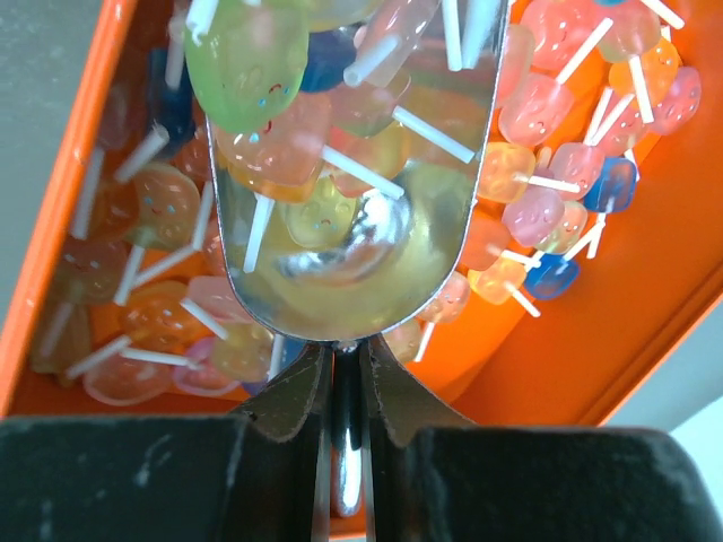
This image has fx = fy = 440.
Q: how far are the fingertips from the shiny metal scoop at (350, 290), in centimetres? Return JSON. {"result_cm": 3.6}
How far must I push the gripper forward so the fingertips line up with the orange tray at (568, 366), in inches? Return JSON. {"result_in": 0.4}
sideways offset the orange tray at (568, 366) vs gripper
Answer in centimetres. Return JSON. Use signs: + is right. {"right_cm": 9.1}
